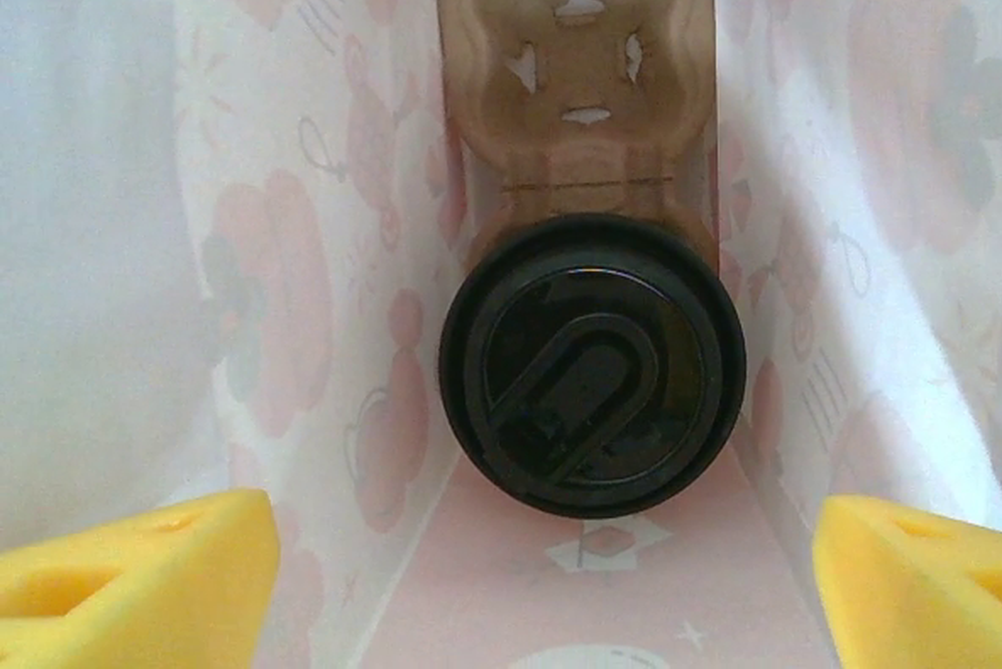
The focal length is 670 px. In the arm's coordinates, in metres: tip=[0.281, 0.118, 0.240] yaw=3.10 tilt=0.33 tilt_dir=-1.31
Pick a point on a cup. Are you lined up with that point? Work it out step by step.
Cup: at (593, 364)
Spot straight below the gripper: (580, 366)
Gap right in the picture ≈ 0.003 m
Gap up in the picture ≈ 0.000 m
Picture right, in the arm's axes = (cos(yaw), sin(yaw)) = (cos(3.10), sin(3.10)) = (-0.999, 0.042)
Picture up, in the arm's axes = (-sin(yaw), cos(yaw)) = (-0.042, -0.999)
Move = gap right × picture right + gap up × picture up = 0.003 × (-0.999, 0.042) + 0.000 × (-0.042, -0.999) = (-0.003, 0.000) m
Target = tip + move = (0.281, 0.118) + (-0.003, 0.000) = (0.278, 0.118) m
Distance to move = √((-0.003)² + 0.000²) = 0.003 m
Lined up (within 0.02 m)? 0.003 < 0.02, so yes
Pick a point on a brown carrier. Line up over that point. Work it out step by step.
Brown carrier: at (574, 43)
Spot straight below the gripper: (580, 366)
Gap right in the picture ≈ -0.011 m
Gap up in the picture ≈ 0.114 m
Picture right, in the arm's axes = (cos(yaw), sin(yaw)) = (cos(3.10), sin(3.10)) = (-0.999, 0.042)
Picture up, in the arm's axes = (-sin(yaw), cos(yaw)) = (-0.042, -0.999)
Move = gap right × picture right + gap up × picture up = -0.011 × (-0.999, 0.042) + 0.114 × (-0.042, -0.999) = (0.006, -0.114) m
Target = tip + move = (0.281, 0.118) + (0.006, -0.114) = (0.287, 0.004) m
Distance to move = √(0.006² + (-0.114)²) = 0.114 m
Already lined up (within 0.02 m)? 0.114 ≥ 0.02, so no
